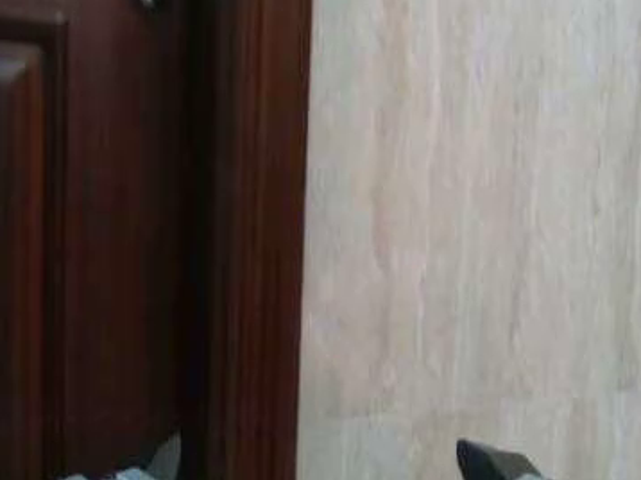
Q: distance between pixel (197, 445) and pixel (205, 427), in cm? 2.5 cm
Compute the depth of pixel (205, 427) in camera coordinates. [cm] 50.0 cm
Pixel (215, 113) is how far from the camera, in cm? 49.0 cm
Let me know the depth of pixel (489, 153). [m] 0.587 m
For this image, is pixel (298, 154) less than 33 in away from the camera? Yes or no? yes
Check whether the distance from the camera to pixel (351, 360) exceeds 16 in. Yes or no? yes
